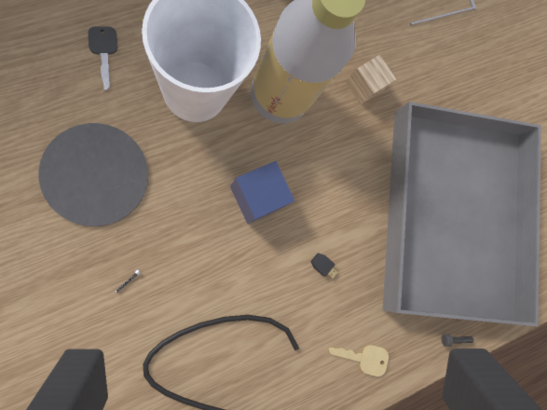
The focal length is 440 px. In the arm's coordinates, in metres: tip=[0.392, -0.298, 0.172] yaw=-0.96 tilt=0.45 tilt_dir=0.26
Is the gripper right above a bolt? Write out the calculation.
Bolt: at (127, 281)
Spot straight below the gripper: (204, 306)
Error right in the image: about -0.065 m
Error up in the image: about 0.022 m
Image right, in the arm's axes = (cos(yaw), sin(yaw)) = (cos(-0.96), sin(-0.96)) = (0.574, -0.819)
Image up, in the arm's axes = (-sin(yaw), cos(yaw)) = (0.819, 0.574)
Move = error right * image right + error up * image up = -0.065 * (0.574, -0.819) + 0.022 * (0.819, 0.574) = (-0.019, 0.066) m
New position = tip + move = (0.392, -0.298) + (-0.019, 0.066) = (0.373, -0.232) m
Length of the move = sqrt((-0.019)^2 + 0.066^2) = 0.069 m
Lined up (within 0.02 m)? 0.069 >= 0.02, so no
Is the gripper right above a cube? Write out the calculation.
Cube: at (261, 192)
Spot straight below the gripper: (204, 306)
Error right in the image: about 0.043 m
Error up in the image: about 0.094 m
Image right, in the arm's axes = (cos(yaw), sin(yaw)) = (cos(-0.96), sin(-0.96)) = (0.574, -0.819)
Image up, in the arm's axes = (-sin(yaw), cos(yaw)) = (0.819, 0.574)
Move = error right * image right + error up * image up = 0.043 * (0.574, -0.819) + 0.094 * (0.819, 0.574) = (0.102, 0.019) m
New position = tip + move = (0.392, -0.298) + (0.102, 0.019) = (0.494, -0.279) m
Length of the move = sqrt(0.102^2 + 0.019^2) = 0.104 m
Lined up (within 0.02 m)? 0.104 >= 0.02, so no
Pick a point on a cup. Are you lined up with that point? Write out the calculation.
Cup: at (200, 52)
Spot straight below the gripper: (204, 306)
Error right in the image: about -0.007 m
Error up in the image: about 0.221 m
Image right, in the arm's axes = (cos(yaw), sin(yaw)) = (cos(-0.96), sin(-0.96)) = (0.574, -0.819)
Image up, in the arm's axes = (-sin(yaw), cos(yaw)) = (0.819, 0.574)
Move = error right * image right + error up * image up = -0.007 * (0.574, -0.819) + 0.221 * (0.819, 0.574) = (0.177, 0.133) m
New position = tip + move = (0.392, -0.298) + (0.177, 0.133) = (0.569, -0.165) m
Length of the move = sqrt(0.177^2 + 0.133^2) = 0.221 m
Lined up (within 0.02 m)? 0.221 >= 0.02, so no
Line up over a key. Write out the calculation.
Key: at (366, 358)
Spot straight below the gripper: (204, 306)
Error right in the image: about 0.146 m
Error up in the image: about -0.047 m
Image right, in the arm's axes = (cos(yaw), sin(yaw)) = (cos(-0.96), sin(-0.96)) = (0.574, -0.819)
Image up, in the arm's axes = (-sin(yaw), cos(yaw)) = (0.819, 0.574)
Move = error right * image right + error up * image up = 0.146 * (0.574, -0.819) + (-0.047) * (0.819, 0.574) = (0.045, -0.147) m
New position = tip + move = (0.392, -0.298) + (0.045, -0.147) = (0.437, -0.445) m
Length of the move = sqrt(0.045^2 + (-0.147)^2) = 0.154 m
Lined up to begin with (within 0.02 m)? 0.154 >= 0.02, so no
